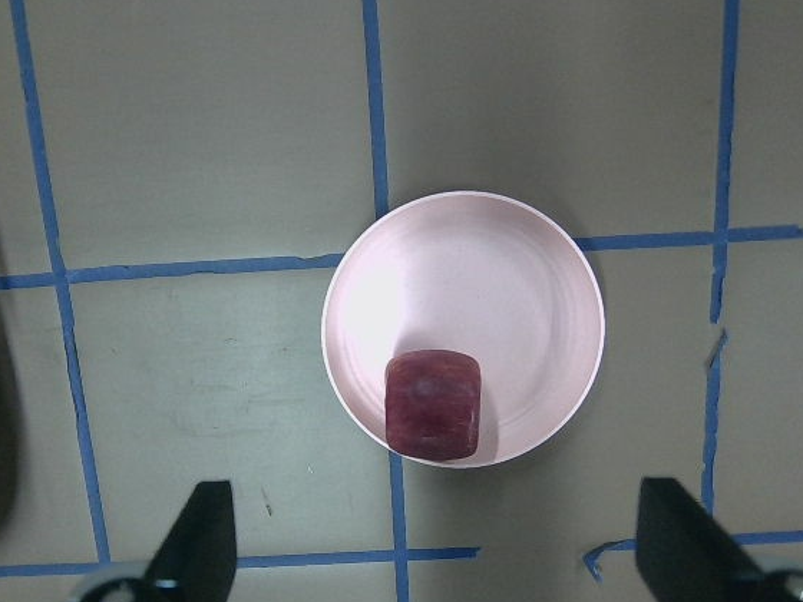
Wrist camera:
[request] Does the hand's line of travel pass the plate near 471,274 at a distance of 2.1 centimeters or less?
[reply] No
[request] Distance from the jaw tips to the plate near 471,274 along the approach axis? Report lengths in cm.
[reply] 33.2 centimeters
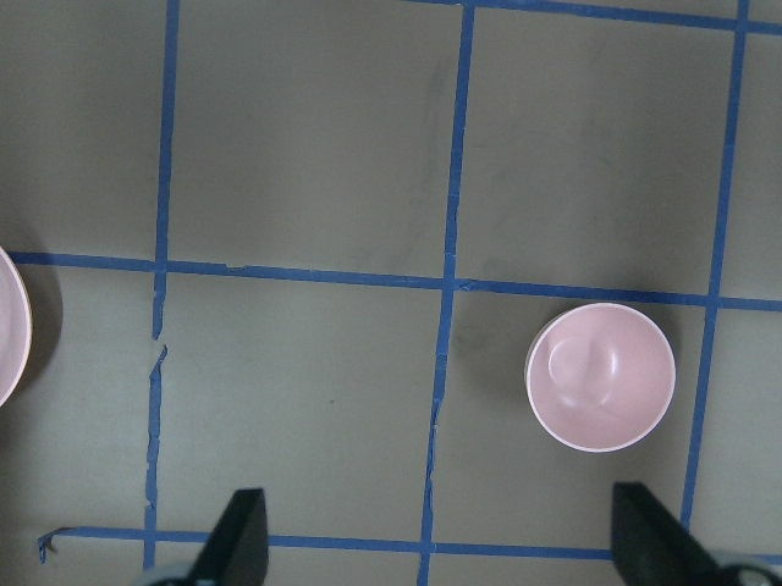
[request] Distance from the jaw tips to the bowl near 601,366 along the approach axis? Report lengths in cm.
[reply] 33.5 centimeters
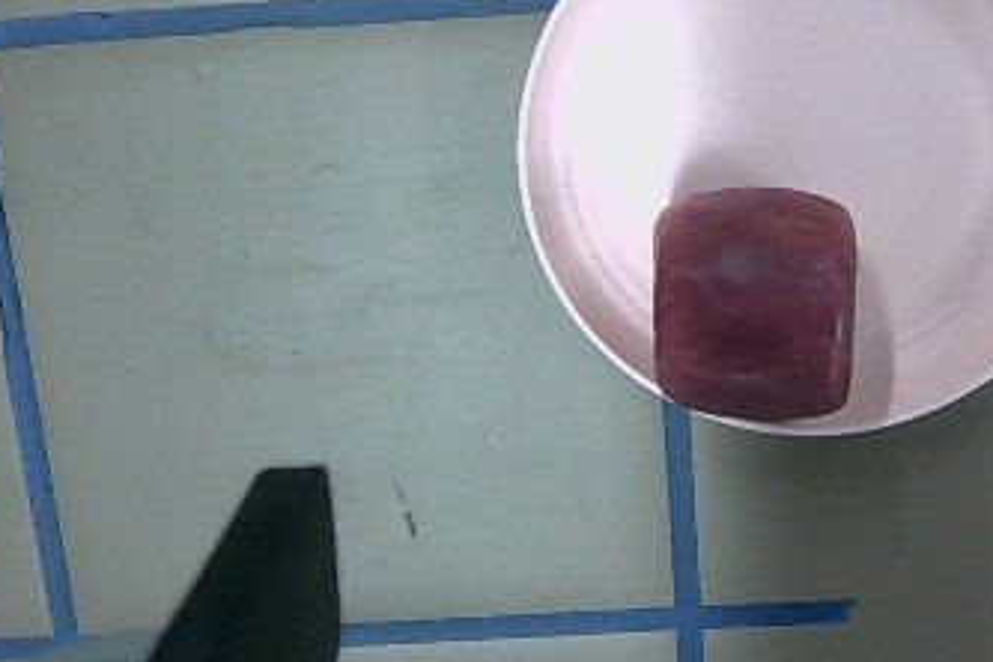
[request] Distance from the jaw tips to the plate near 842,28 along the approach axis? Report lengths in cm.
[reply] 32.3 centimeters
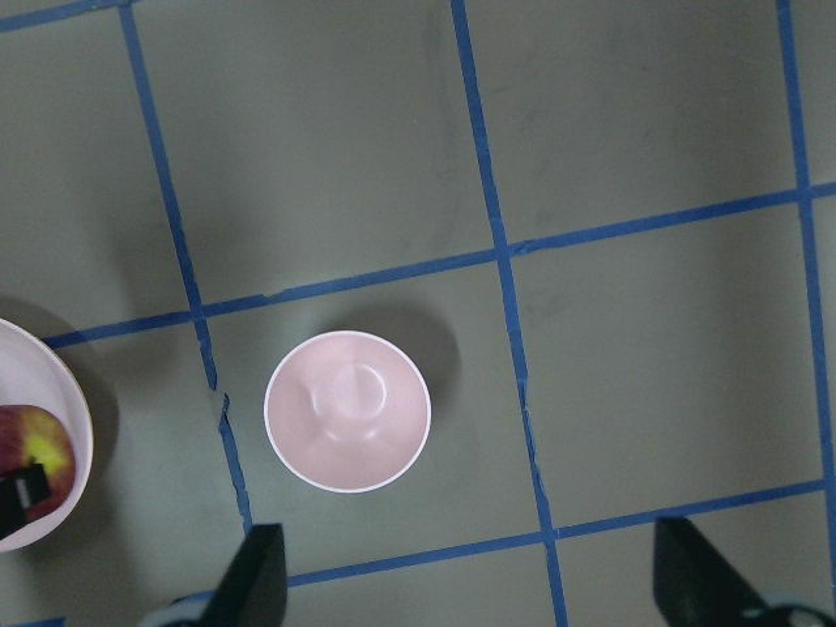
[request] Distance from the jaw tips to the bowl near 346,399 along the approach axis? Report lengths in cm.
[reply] 31.7 centimeters
